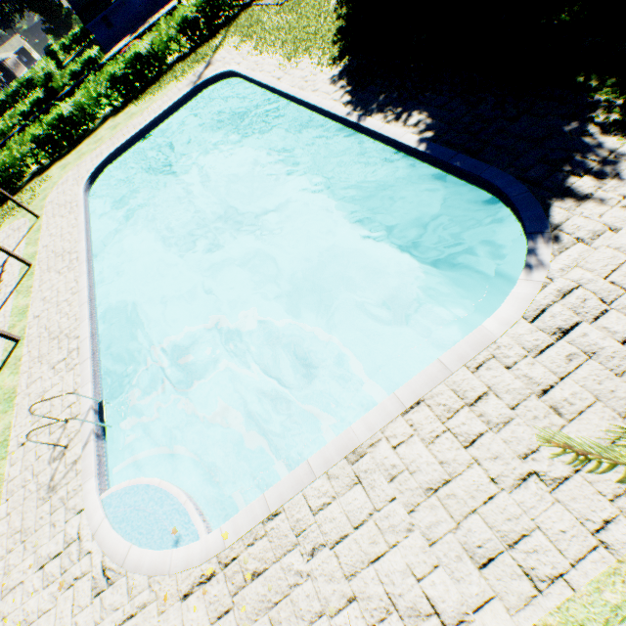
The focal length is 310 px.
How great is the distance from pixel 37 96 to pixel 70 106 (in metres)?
17.7

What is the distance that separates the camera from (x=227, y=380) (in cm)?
781

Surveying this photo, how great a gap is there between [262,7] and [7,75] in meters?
92.4

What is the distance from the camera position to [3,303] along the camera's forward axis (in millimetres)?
12641

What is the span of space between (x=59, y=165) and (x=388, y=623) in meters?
27.7

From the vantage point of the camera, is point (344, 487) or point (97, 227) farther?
point (97, 227)

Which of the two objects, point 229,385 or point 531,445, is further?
point 229,385

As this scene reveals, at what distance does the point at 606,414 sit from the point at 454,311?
3659 mm

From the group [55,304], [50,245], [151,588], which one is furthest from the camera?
[50,245]

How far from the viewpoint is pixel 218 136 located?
1914 centimetres

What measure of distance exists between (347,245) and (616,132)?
20.1 feet

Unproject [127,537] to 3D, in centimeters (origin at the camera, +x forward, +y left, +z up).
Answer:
(544, 322, -390)

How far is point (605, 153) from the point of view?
17.6 feet

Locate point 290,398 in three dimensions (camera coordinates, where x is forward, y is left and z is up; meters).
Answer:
(6.88, 0.51, -1.88)

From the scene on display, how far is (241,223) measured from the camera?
13273mm

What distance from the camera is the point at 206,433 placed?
670 cm

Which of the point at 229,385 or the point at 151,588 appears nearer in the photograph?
the point at 151,588

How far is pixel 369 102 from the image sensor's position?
9.20 m

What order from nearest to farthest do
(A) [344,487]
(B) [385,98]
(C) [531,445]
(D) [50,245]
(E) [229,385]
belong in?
(C) [531,445], (A) [344,487], (E) [229,385], (B) [385,98], (D) [50,245]

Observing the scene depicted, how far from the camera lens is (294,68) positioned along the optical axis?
12.7 meters

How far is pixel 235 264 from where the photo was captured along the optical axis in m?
11.8

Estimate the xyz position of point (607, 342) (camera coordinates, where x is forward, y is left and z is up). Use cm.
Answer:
(402, -379, -38)

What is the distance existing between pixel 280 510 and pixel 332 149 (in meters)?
11.6
